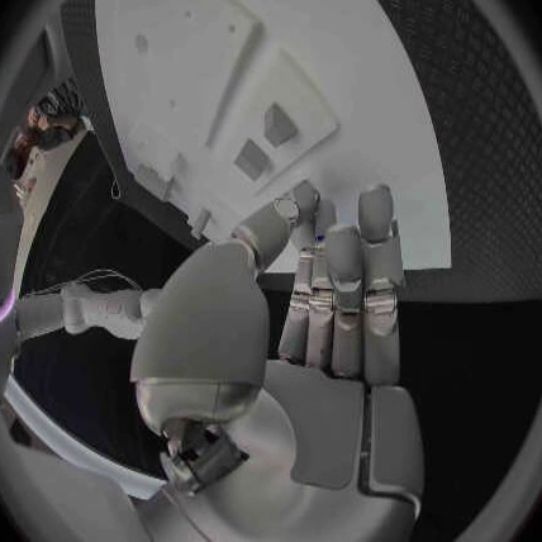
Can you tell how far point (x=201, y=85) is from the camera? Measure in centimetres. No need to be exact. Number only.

9

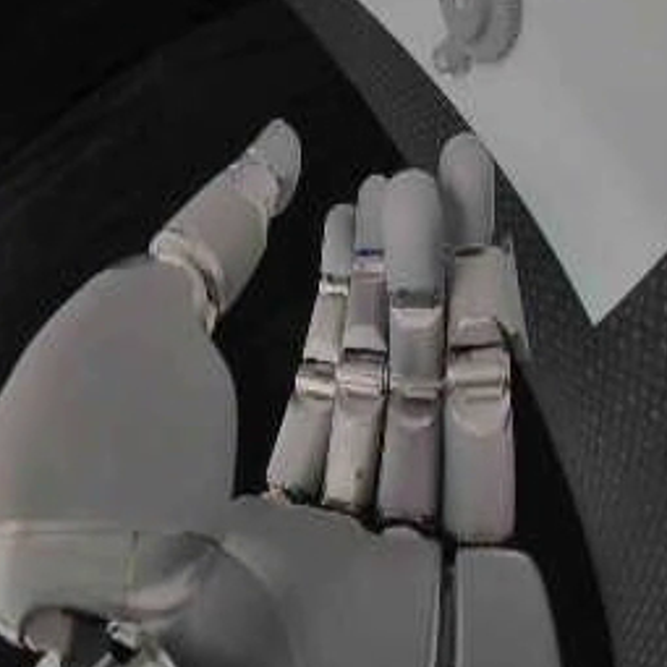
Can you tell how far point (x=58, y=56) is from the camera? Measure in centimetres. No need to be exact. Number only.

86

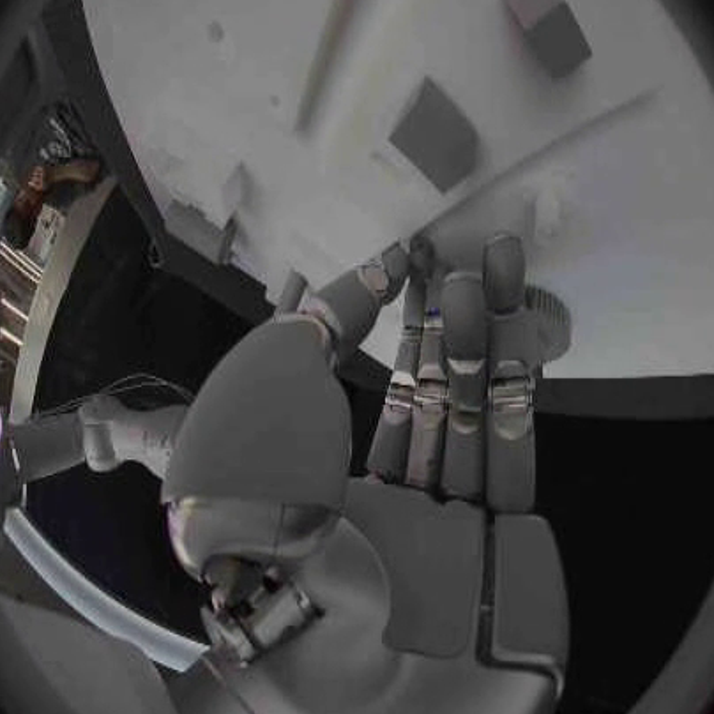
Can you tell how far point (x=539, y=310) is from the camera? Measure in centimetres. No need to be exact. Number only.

10

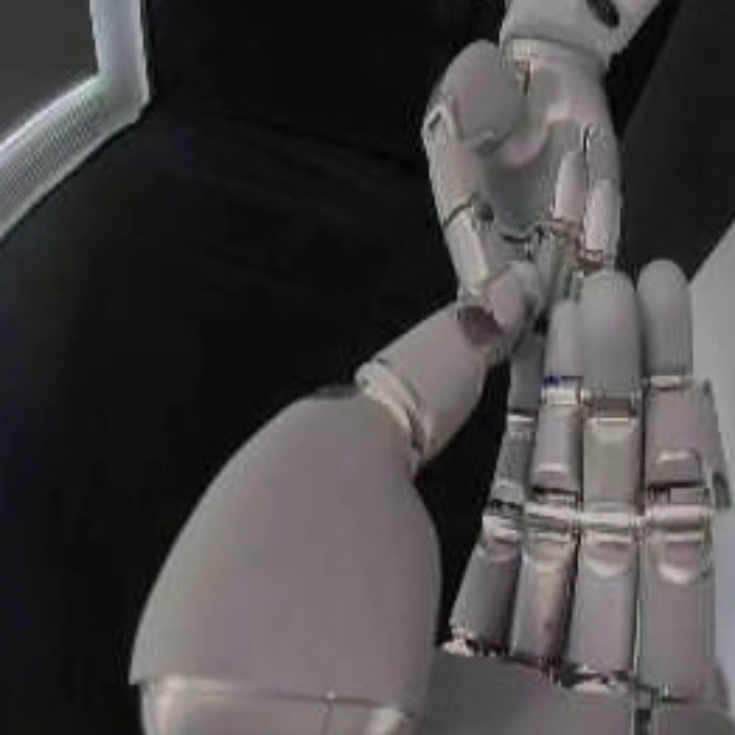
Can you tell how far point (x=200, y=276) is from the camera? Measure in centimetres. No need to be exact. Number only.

101

